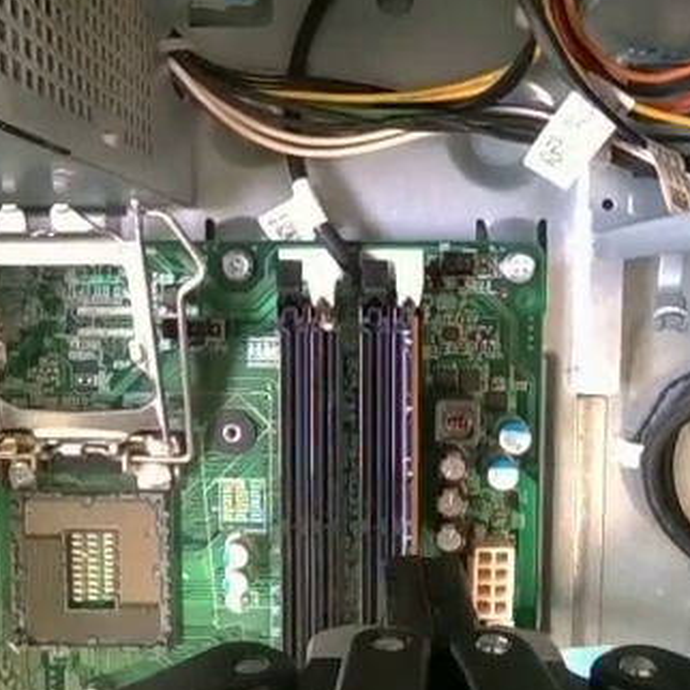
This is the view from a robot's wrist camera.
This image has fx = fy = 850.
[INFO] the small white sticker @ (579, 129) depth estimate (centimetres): 18.8
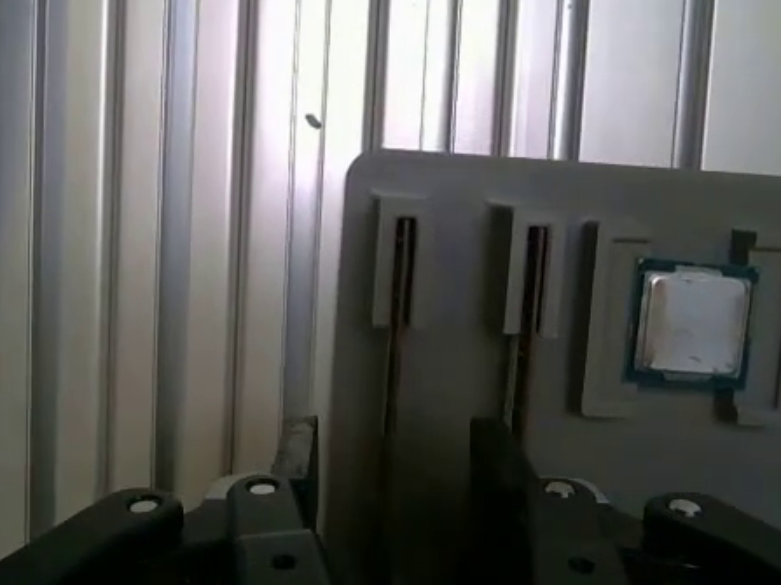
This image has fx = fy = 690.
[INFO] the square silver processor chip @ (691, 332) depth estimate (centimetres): 19.9
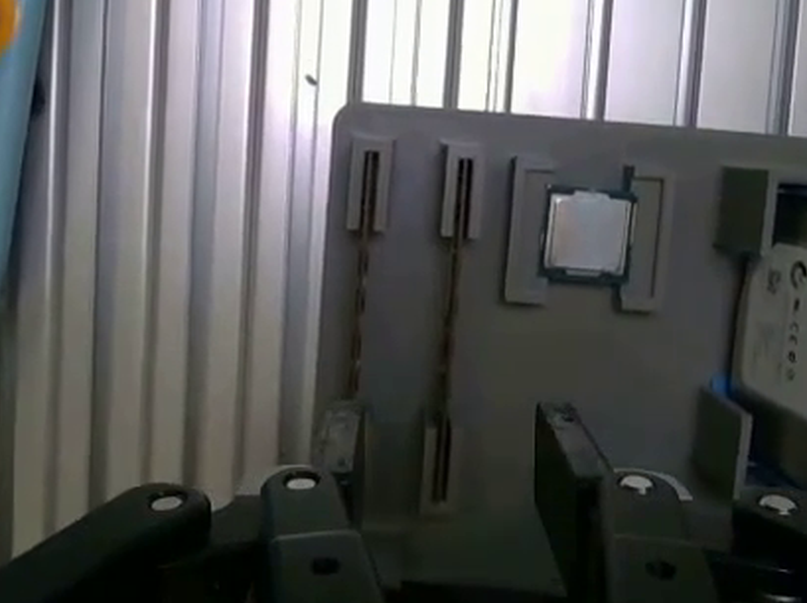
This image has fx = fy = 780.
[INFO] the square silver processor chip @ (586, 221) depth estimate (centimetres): 30.6
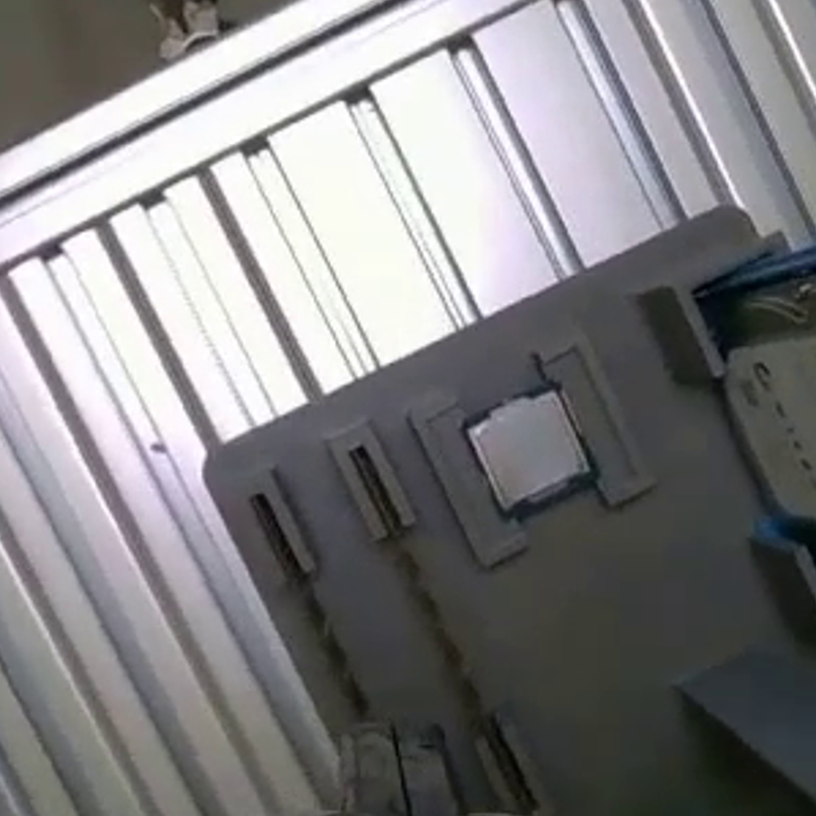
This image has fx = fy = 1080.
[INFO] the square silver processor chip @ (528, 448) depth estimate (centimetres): 35.7
